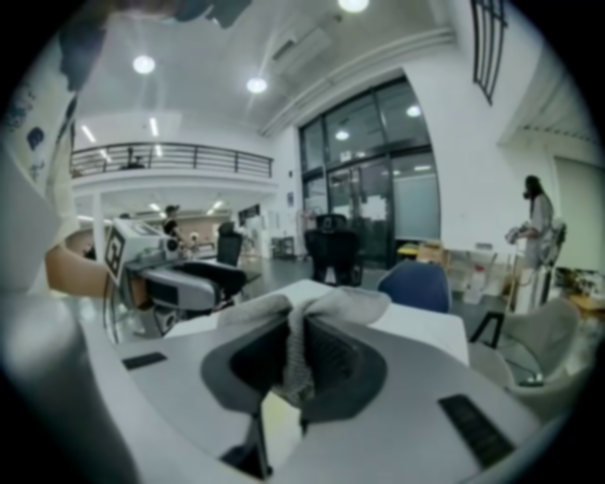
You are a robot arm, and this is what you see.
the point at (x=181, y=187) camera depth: 9.6 ft
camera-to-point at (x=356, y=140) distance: 9.2 ft
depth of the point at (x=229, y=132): 10.8 ft
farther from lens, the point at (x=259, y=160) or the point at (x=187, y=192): the point at (x=259, y=160)
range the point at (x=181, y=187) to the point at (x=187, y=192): 1.2 ft
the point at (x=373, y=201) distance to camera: 9.3 ft
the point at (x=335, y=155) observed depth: 10.9 ft
